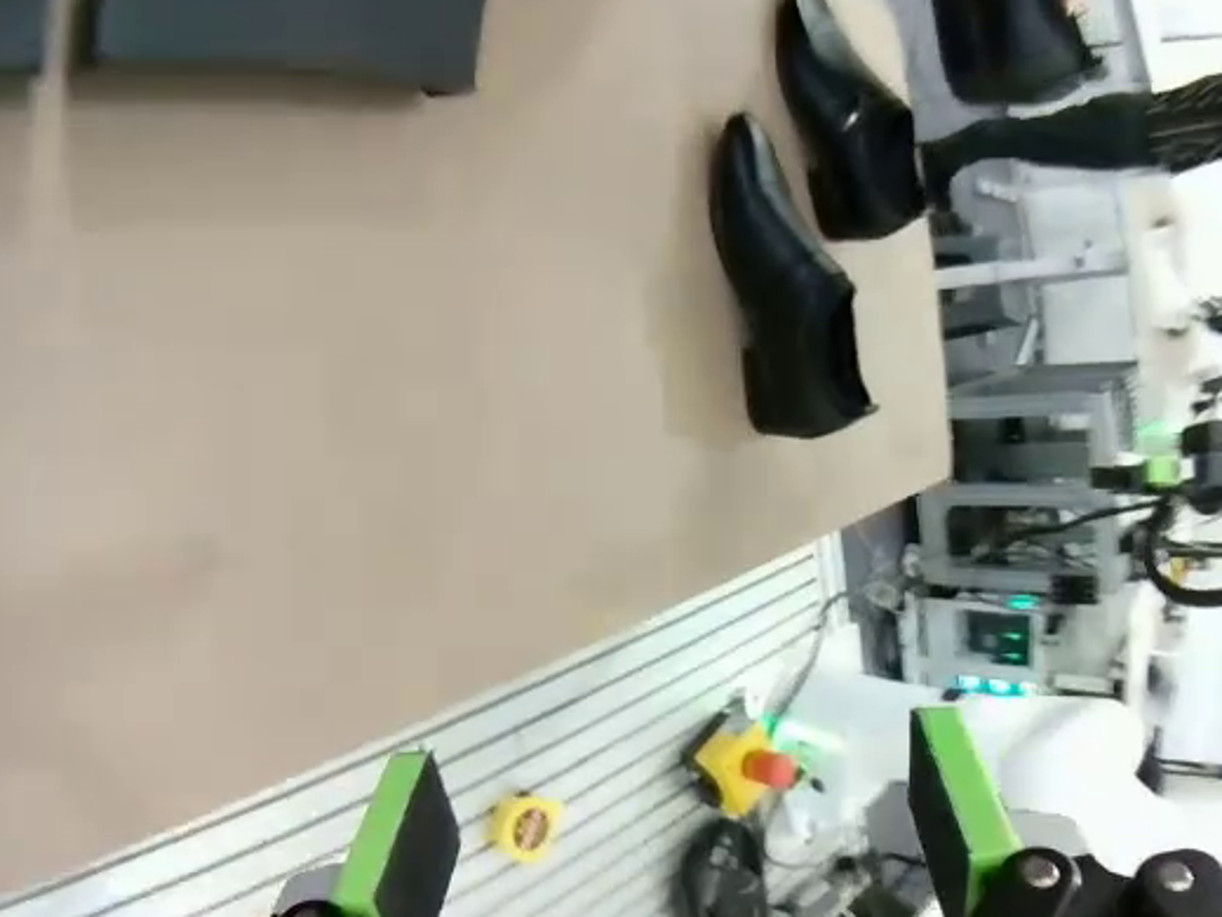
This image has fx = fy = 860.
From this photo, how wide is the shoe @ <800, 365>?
Somewhere near 0.086 m.
